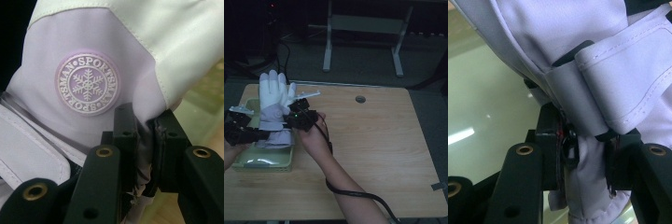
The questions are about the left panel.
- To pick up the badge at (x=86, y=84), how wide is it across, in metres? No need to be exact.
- ~0.03 metres
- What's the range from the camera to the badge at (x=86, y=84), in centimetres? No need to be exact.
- ~10 centimetres
